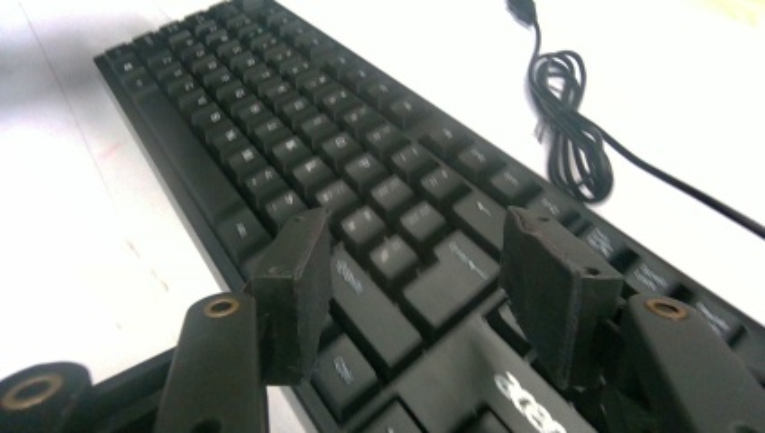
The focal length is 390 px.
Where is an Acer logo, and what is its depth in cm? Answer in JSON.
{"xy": [529, 408], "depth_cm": 11.4}
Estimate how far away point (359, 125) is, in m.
0.188
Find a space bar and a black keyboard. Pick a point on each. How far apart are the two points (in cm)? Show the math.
Space bar: at (208, 184), depth ≈ 17.6 cm
Black keyboard: at (282, 130), depth ≈ 19.2 cm
Offset in the image plane ≈ 4.1 cm
Depth offset = 19.2 - 17.6 = 1.6 cm
Total distance = √(offset in the image plane² + depth offset²) = √(4.1² + 1.6²) = 4.4 cm
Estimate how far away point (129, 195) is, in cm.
20.1
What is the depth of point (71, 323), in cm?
15.8
